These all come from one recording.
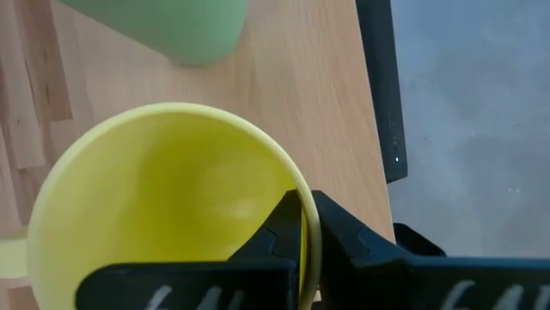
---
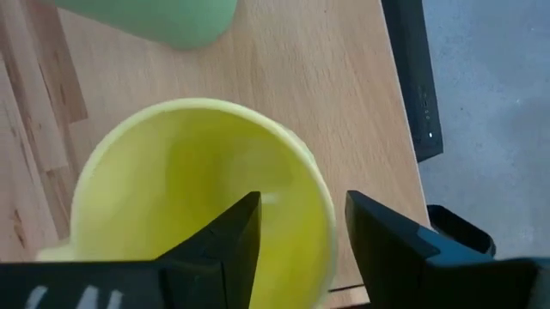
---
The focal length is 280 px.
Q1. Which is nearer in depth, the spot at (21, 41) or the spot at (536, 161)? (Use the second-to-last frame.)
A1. spot at (21, 41)

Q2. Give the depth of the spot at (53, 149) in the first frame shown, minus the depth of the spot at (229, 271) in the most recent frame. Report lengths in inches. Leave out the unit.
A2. 11.0

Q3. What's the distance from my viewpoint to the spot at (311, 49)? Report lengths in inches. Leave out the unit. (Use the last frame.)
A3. 6.6

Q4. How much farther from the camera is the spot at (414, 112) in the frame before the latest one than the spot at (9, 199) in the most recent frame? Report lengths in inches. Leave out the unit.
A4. 33.2

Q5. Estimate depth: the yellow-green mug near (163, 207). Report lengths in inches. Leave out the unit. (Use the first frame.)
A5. 5.2

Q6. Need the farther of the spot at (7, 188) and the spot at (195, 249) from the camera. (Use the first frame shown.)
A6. spot at (7, 188)

